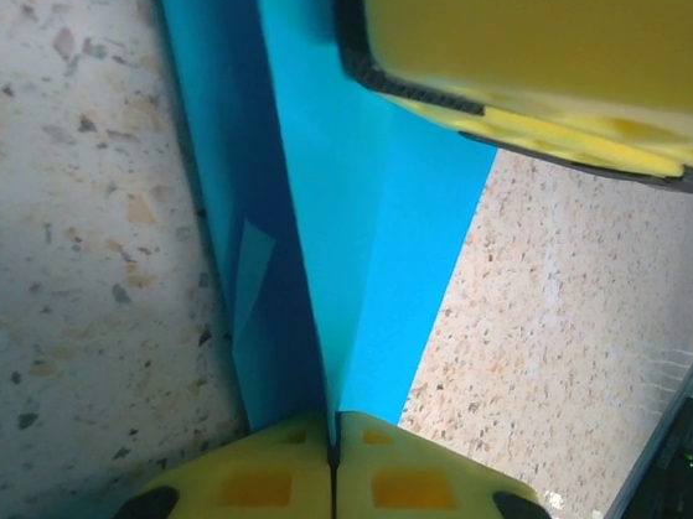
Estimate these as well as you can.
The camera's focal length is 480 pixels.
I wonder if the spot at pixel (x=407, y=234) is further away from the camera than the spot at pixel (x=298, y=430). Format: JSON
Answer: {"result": true}
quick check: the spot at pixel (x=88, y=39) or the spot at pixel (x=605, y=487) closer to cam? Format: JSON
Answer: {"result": "spot at pixel (x=88, y=39)"}
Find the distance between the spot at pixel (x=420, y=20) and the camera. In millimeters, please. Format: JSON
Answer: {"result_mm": 51}
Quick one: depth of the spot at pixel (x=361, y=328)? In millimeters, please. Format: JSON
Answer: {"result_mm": 103}
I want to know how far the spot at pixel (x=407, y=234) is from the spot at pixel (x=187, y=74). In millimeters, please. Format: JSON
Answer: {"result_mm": 60}
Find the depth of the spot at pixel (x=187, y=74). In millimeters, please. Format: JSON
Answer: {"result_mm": 67}
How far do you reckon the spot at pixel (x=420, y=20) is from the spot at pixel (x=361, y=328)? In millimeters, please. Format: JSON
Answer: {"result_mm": 65}
